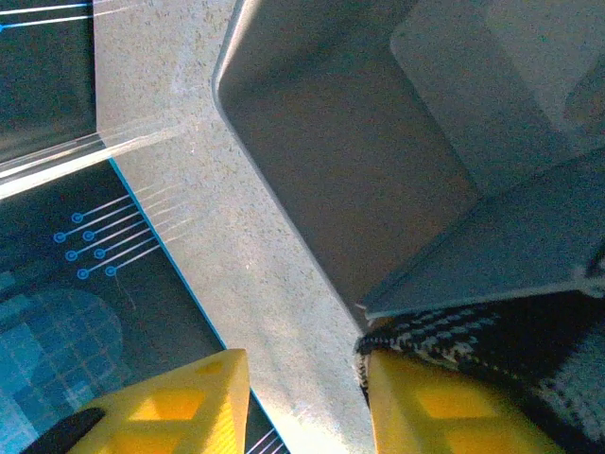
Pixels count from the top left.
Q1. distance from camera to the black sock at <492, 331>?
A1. The camera is 73 mm from the black sock at <492, 331>.

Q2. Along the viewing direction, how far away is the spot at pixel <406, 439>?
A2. Looks like 62 mm.

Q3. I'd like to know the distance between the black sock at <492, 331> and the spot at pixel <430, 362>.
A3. I'd say 14 mm.

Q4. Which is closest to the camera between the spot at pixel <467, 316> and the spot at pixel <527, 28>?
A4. The spot at pixel <467, 316>, it seems.

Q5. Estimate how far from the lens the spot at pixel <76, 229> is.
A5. 648 mm, roughly.

